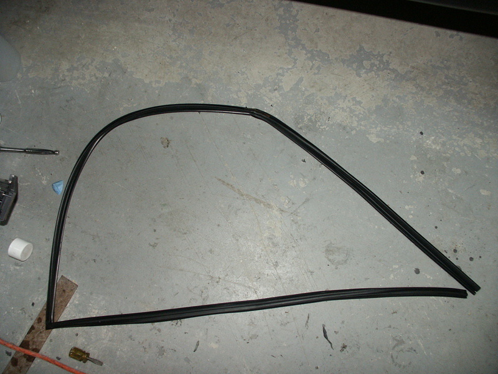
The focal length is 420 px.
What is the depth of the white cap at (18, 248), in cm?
100.9
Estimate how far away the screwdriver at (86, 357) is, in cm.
95.4
